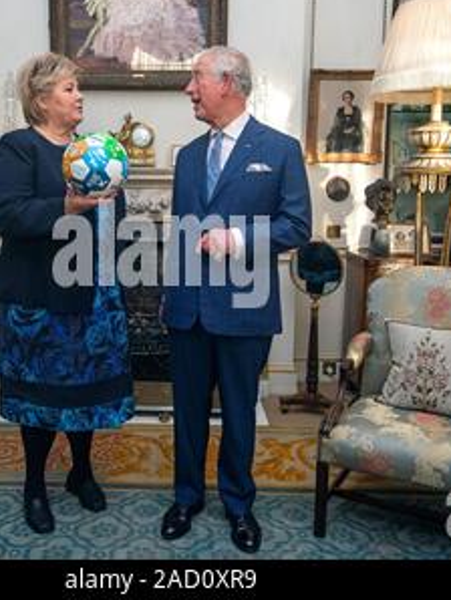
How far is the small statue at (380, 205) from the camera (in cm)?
383.8
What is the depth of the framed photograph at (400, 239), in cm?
381.1
